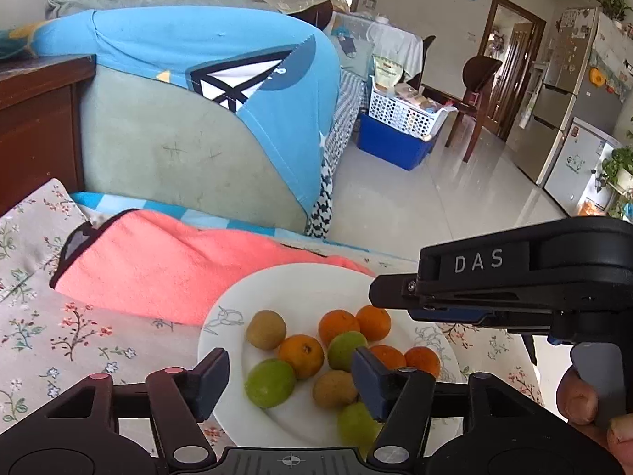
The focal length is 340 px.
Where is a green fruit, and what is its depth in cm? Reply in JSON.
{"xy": [270, 382], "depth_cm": 20.3}
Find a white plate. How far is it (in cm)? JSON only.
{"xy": [228, 322], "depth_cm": 25.1}
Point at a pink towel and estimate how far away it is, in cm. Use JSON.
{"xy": [182, 272], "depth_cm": 27.1}
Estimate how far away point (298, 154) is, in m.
0.351
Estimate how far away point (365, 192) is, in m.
1.339
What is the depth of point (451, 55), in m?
3.451
